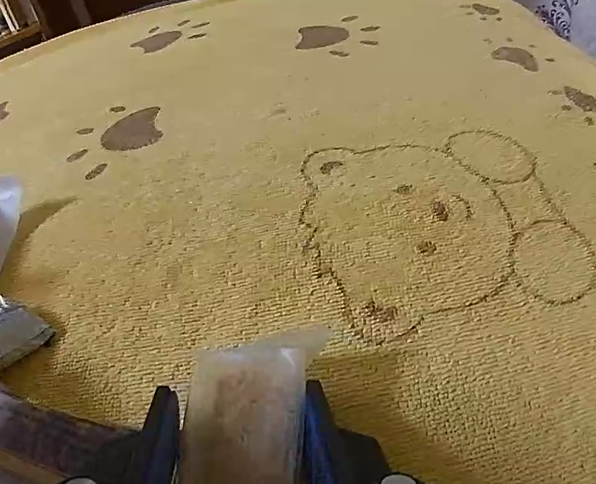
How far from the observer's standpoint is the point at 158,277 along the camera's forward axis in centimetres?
16.7

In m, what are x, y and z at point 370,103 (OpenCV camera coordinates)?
(0.037, -0.069, 0.230)

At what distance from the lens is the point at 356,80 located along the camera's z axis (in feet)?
0.81

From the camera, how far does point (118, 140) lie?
9.47 inches

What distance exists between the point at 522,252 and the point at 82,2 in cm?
174.6

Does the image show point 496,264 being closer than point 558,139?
Yes

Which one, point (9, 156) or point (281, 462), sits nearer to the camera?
point (281, 462)

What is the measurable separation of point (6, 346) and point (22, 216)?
0.09 m

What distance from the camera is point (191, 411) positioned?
11.4 centimetres

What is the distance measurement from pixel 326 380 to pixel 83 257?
11.2 centimetres

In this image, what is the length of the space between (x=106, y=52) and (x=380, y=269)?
1.026 ft

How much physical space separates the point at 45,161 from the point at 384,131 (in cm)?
18.4

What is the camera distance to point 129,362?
142 mm

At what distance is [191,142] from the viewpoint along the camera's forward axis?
226 mm

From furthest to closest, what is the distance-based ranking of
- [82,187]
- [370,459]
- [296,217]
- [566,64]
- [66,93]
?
1. [66,93]
2. [566,64]
3. [82,187]
4. [296,217]
5. [370,459]

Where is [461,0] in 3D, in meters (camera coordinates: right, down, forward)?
(0.134, -0.191, 0.328)

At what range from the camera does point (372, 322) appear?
14.2 centimetres

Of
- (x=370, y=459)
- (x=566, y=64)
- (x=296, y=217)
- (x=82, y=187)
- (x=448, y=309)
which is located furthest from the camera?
(x=566, y=64)

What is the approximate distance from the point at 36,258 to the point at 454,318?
16.8 cm

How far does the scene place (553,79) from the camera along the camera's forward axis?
0.23m

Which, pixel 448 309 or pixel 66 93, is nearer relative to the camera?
pixel 448 309

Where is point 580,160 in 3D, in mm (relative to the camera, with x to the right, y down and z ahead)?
(127, -38, 183)

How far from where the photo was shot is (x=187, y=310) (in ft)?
0.51
